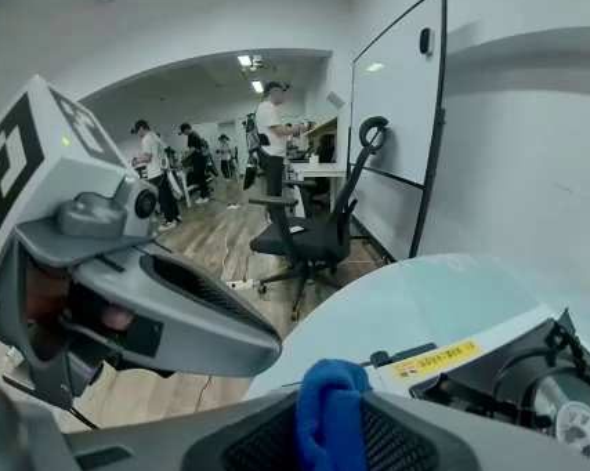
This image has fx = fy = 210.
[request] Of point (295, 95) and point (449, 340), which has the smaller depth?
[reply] point (449, 340)
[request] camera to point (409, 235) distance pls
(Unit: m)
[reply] approx. 1.38 m
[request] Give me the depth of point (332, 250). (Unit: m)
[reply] approx. 1.15 m
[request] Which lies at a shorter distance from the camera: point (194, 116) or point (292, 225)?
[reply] point (292, 225)
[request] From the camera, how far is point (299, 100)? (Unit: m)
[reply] approx. 4.48 m
